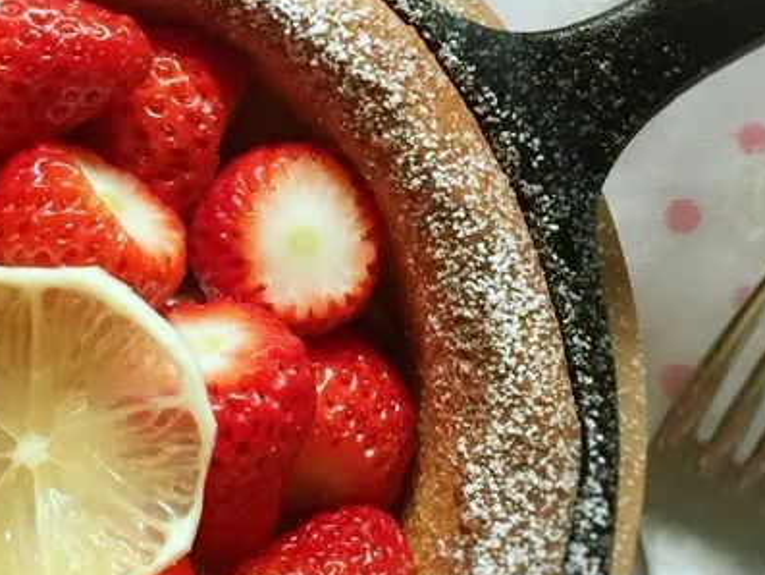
The Euclidean distance from the lemon slice near (27, 454) to the strawberry near (8, 58) measures 52 mm.
The lemon slice lies at roughly 341 mm from the camera.
Relative to the camera, the cast iron skillet sits at a depth of 368 mm.
A string stretched from the cast iron skillet near (642, 72) to the halved strawberry near (245, 421) would measure 76 mm.
The strawberry near (8, 58) sits 351 mm from the camera.
The spot at pixel (27, 249) and the spot at pixel (47, 288) sit about 12 mm from each other.
A string stretched from the spot at pixel (482, 371) to the spot at pixel (482, 116) would measure 36 mm.
Relative to the camera, the halved strawberry near (245, 421) sits at a depth of 343 mm.
